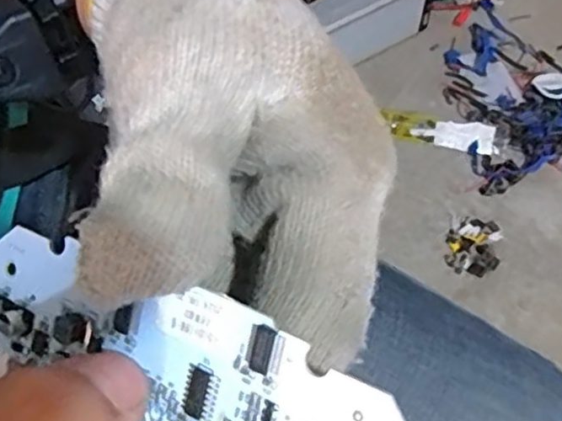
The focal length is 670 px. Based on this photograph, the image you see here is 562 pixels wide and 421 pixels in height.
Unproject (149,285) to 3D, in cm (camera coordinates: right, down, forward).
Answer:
(-2.5, 1.4, 12.8)

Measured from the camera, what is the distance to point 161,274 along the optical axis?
12.7cm

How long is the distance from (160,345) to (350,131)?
65 mm

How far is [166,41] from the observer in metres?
0.154

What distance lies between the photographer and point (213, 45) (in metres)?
0.157

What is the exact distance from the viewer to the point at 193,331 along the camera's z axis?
0.136 metres

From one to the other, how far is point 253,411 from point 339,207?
49mm

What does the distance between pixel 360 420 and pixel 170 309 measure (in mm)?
45

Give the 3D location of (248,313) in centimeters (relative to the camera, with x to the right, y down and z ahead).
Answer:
(-0.6, 1.9, 12.9)

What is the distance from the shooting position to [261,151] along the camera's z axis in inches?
6.48

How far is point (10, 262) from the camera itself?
164 mm

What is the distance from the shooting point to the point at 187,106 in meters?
0.148

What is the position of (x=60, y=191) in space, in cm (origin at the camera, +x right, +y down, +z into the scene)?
(-12.0, -1.1, 36.6)

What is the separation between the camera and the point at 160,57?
0.153m

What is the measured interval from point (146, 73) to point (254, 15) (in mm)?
32

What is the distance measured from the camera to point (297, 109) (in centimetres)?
16.3
